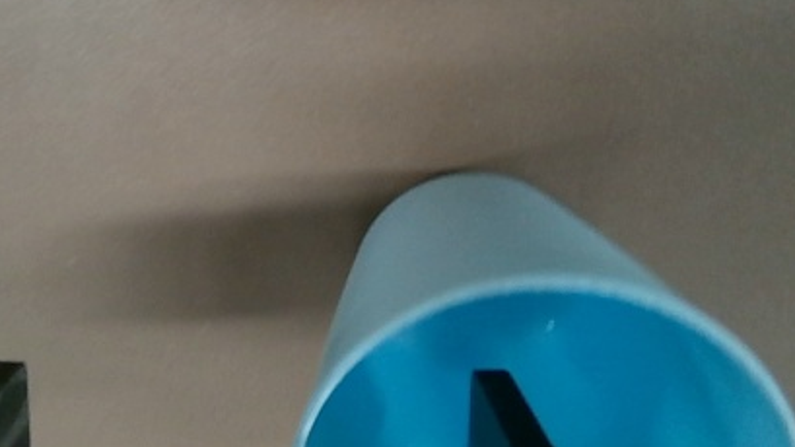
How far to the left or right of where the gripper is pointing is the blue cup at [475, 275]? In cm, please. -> Right by 3.9 cm.
